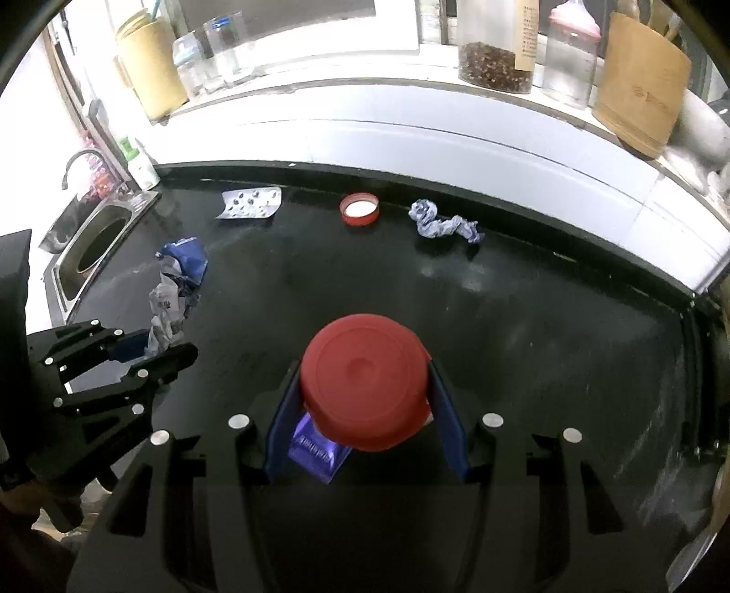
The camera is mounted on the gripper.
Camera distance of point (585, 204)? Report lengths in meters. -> 0.238m
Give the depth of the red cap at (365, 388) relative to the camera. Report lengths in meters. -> 0.104m
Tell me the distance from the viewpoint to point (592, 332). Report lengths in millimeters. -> 241mm
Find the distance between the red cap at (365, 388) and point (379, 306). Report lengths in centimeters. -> 18.8cm
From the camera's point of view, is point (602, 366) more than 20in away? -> no
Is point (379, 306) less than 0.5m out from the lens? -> yes
